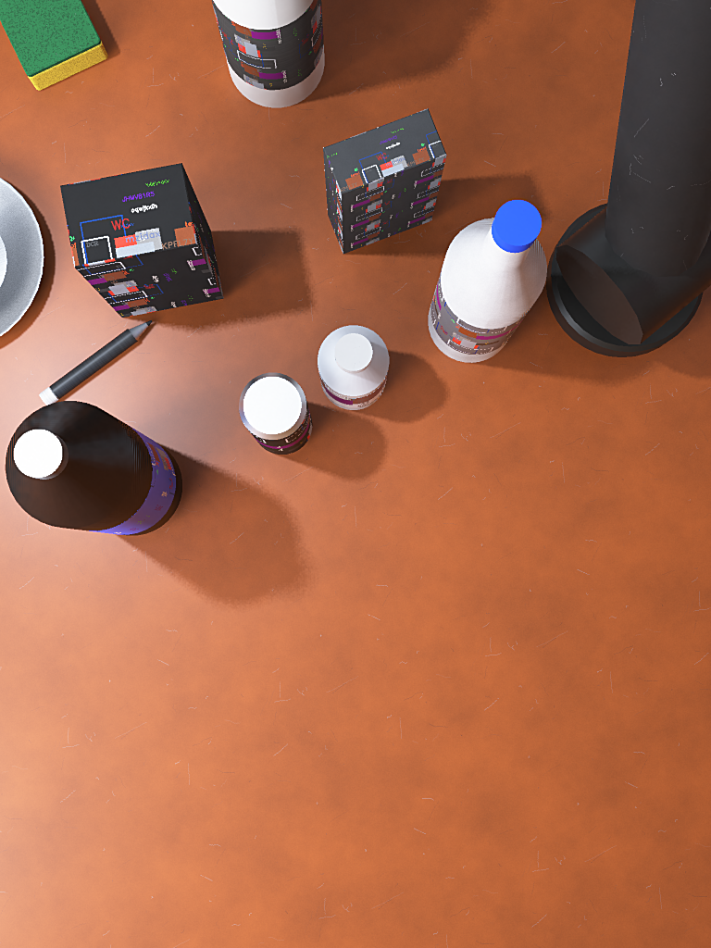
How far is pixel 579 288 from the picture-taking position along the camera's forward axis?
95.8 centimetres

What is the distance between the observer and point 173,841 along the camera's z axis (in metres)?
1.002

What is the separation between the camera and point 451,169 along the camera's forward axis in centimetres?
104.8

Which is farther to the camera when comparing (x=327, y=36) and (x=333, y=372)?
(x=327, y=36)

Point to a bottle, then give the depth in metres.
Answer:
(488, 283), 0.815 metres

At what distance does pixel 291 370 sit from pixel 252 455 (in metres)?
0.083

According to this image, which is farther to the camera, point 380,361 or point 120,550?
point 120,550

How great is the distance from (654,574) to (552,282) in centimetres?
27.3

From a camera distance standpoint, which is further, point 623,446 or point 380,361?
point 623,446

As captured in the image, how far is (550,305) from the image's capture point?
3.389 ft

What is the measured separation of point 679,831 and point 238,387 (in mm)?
549

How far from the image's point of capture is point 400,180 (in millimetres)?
894

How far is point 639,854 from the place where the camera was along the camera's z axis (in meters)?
1.002

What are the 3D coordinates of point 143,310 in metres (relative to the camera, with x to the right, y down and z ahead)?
(-0.188, -0.145, 1.026)

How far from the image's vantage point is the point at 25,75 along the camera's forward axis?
1.054 metres

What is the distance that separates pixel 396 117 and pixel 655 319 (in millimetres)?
321

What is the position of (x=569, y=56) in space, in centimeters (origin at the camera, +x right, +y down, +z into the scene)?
(19.6, -38.3, 105.7)

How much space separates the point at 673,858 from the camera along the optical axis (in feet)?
3.288
